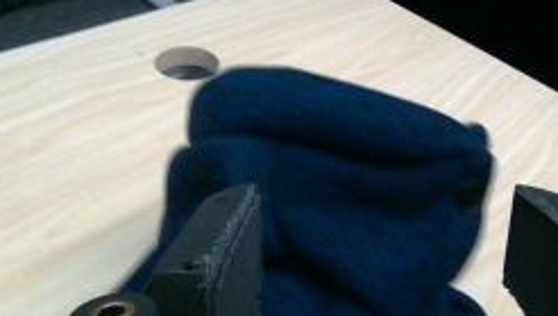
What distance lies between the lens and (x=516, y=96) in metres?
0.425

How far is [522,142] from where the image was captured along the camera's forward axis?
378 mm

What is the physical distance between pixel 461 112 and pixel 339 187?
28.6 centimetres

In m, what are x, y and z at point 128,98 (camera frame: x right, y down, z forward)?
(-0.106, -0.042, 0.374)

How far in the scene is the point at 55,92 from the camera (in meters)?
0.372

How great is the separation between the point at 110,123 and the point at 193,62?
0.111 metres

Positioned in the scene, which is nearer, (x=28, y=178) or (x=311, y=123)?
(x=311, y=123)

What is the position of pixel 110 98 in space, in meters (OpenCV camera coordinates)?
(-0.118, -0.041, 0.372)

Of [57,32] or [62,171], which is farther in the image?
[57,32]

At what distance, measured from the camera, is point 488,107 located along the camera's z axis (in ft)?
1.340

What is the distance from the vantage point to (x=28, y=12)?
1.740m

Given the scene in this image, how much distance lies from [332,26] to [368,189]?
1.192ft

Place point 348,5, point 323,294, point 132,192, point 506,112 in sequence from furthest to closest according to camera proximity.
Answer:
point 348,5, point 506,112, point 132,192, point 323,294

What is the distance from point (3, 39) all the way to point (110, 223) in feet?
5.111

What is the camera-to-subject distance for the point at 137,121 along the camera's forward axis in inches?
14.03

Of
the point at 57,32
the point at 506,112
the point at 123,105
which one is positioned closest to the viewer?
the point at 123,105

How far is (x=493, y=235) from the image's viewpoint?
303mm

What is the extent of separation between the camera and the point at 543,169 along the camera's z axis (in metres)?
0.355

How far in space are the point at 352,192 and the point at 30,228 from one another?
0.207 m

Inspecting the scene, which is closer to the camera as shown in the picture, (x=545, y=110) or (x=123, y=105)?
(x=123, y=105)

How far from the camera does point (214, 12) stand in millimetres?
481

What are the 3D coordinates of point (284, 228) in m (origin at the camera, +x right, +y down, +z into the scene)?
(0.002, 0.021, 0.147)

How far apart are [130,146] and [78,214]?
0.061 metres
